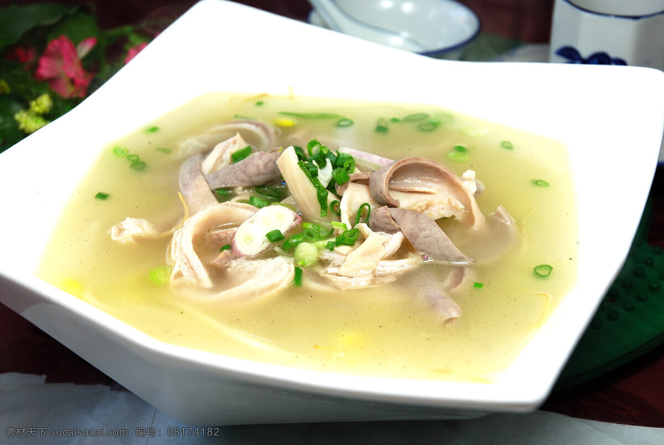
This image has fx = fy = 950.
How far is the white meat piece at pixel (132, 230) from me, looking through this camera?
A. 1.329 m B. 0.392 m C. 0.884 m D. 0.588 m
-> B.
Tell me the distance between the camera and the chopped green onion at pixel (312, 115).
A. 0.479 m B. 0.979 m C. 0.235 m D. 2.001 m
-> A.
So how far away from us is the soup in this picture?
A. 0.179 m B. 0.767 m C. 1.588 m D. 0.370 m
-> D.
Please give distance of the pink flower at pixel (66, 66) from the soup at pixel (312, 284).
A. 0.794 m B. 0.453 m C. 0.148 m D. 0.259 m
-> D.
